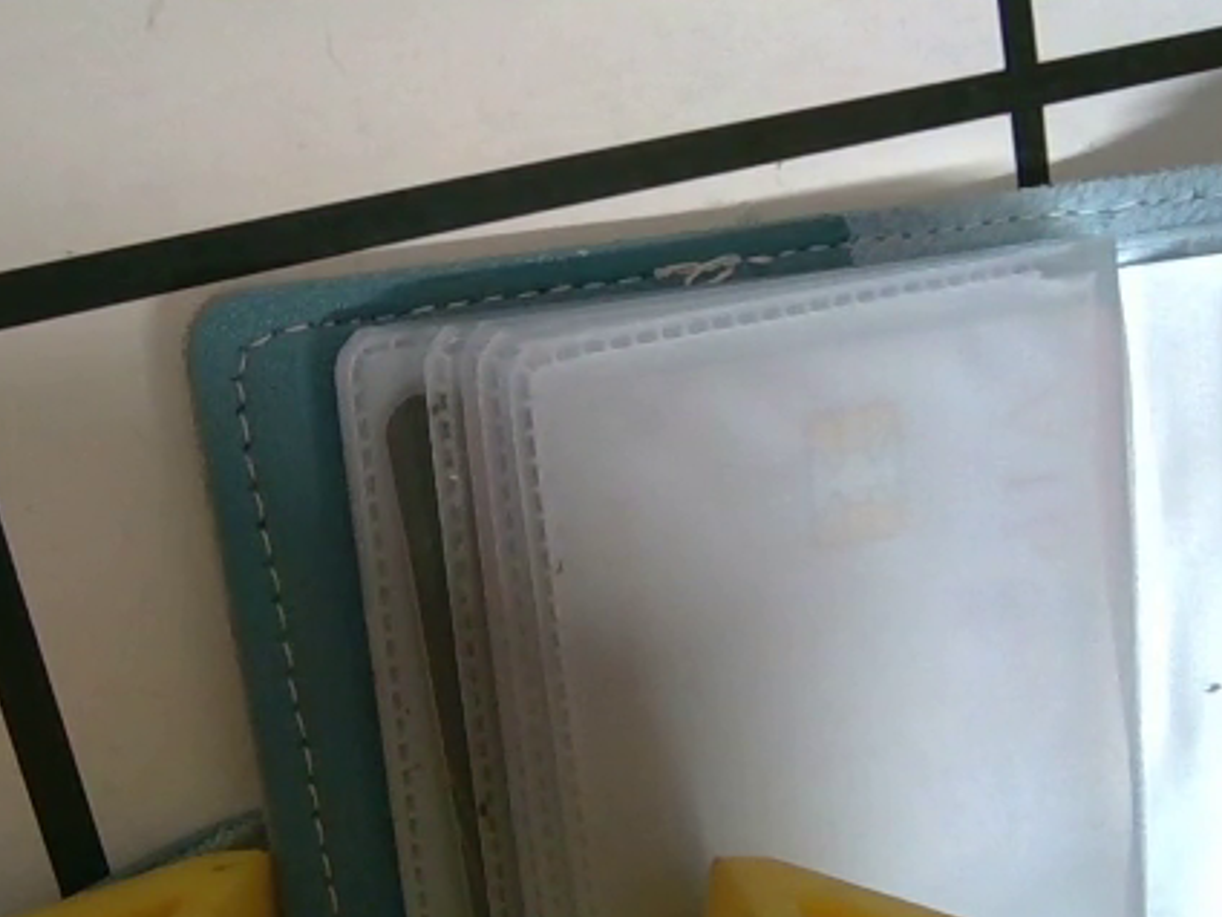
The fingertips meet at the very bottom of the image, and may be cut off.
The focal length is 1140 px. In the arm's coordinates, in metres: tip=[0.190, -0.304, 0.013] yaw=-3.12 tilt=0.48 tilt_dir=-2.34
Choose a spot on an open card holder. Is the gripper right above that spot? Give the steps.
Open card holder: pixel (278, 661)
Spot straight below the gripper: (490, 909)
Error right in the image ~ -0.017 m
Error up in the image ~ 0.022 m
Image right, in the arm's axes = (cos(yaw), sin(yaw)) = (cos(-3.12), sin(-3.12)) = (-1.000, -0.022)
Image up, in the arm's axes = (-sin(yaw), cos(yaw)) = (0.022, -1.000)
Move = error right * image right + error up * image up = -0.017 * (-1.000, -0.022) + 0.022 * (0.022, -1.000) = (0.017, -0.022) m
Target = tip + move = (0.190, -0.304) + (0.017, -0.022) = (0.207, -0.326) m
Distance to move = sqrt(0.017**2 + (-0.022)**2) = 0.028 m
Lined up (within 0.02 m)? 0.028 >= 0.02, so no
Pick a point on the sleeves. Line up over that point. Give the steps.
Sleeves: pixel (494, 748)
Spot straight below the gripper: (490, 909)
Error right in the image ~ -0.002 m
Error up in the image ~ 0.016 m
Image right, in the arm's axes = (cos(yaw), sin(yaw)) = (cos(-3.12), sin(-3.12)) = (-1.000, -0.022)
Image up, in the arm's axes = (-sin(yaw), cos(yaw)) = (0.022, -1.000)
Move = error right * image right + error up * image up = -0.002 * (-1.000, -0.022) + 0.016 * (0.022, -1.000) = (0.002, -0.016) m
Target = tip + move = (0.190, -0.304) + (0.002, -0.016) = (0.192, -0.320) m
Distance to move = sqrt(0.002**2 + (-0.016)**2) = 0.016 m
Lined up before moving (within 0.02 m)? 0.016 < 0.02, so yes
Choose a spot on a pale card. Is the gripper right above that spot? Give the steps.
Pale card: pixel (825, 632)
Spot straight below the gripper: (490, 909)
Error right in the image ~ 0.026 m
Error up in the image ~ 0.023 m
Image right, in the arm's axes = (cos(yaw), sin(yaw)) = (cos(-3.12), sin(-3.12)) = (-1.000, -0.022)
Image up, in the arm's axes = (-sin(yaw), cos(yaw)) = (0.022, -1.000)
Move = error right * image right + error up * image up = 0.026 * (-1.000, -0.022) + 0.023 * (0.022, -1.000) = (-0.025, -0.024) m
Target = tip + move = (0.190, -0.304) + (-0.025, -0.024) = (0.165, -0.328) m
Distance to move = sqrt((-0.025)**2 + (-0.024)**2) = 0.035 m
Lined up (within 0.02 m)? 0.035 >= 0.02, so no
